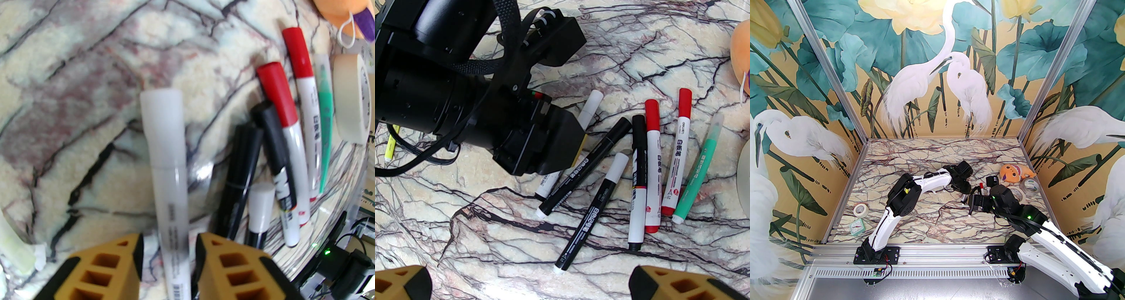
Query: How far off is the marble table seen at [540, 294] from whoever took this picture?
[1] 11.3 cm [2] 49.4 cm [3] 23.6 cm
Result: 3
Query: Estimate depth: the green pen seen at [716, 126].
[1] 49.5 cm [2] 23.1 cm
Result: 2
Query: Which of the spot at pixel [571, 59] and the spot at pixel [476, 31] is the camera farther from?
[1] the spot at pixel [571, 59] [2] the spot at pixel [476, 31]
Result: 1
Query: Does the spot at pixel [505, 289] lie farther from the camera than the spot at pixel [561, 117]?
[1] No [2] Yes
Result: 2
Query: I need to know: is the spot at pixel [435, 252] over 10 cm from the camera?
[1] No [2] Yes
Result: 2
